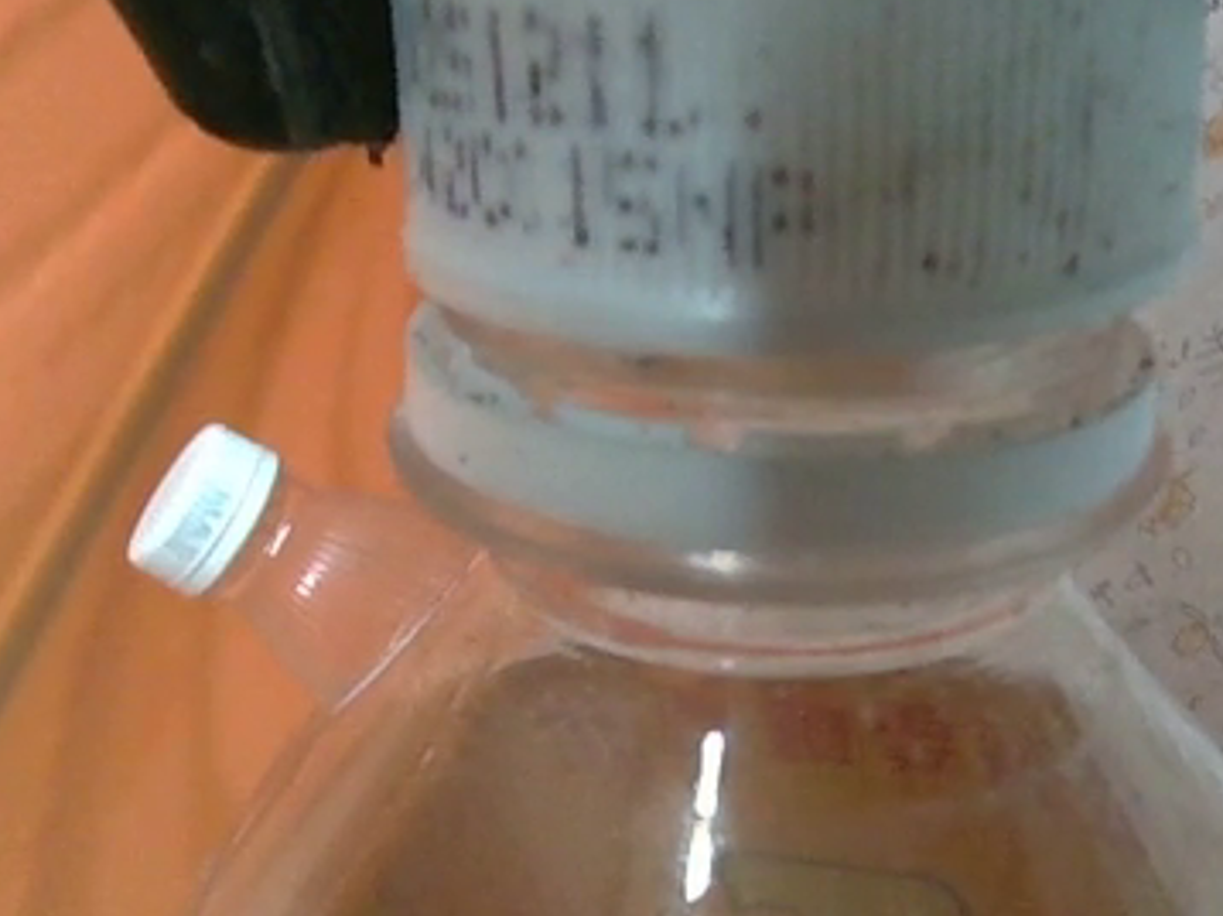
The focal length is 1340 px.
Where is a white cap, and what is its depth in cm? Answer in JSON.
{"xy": [210, 500], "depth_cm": 30.7}
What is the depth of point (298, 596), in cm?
32.5
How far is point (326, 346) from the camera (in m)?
0.659
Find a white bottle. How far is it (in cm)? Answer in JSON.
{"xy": [329, 569], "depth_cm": 32.6}
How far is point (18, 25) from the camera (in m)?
0.578
